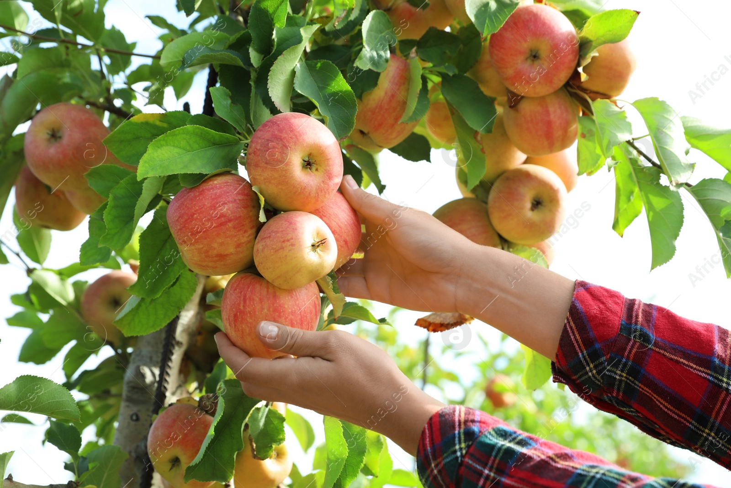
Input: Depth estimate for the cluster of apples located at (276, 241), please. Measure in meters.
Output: about 0.565 m
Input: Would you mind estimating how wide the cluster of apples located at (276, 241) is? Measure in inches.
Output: about 5.3 in
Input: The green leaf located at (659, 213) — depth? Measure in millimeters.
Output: about 710 mm
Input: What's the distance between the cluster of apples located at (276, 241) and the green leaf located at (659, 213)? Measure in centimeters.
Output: about 34.9 cm
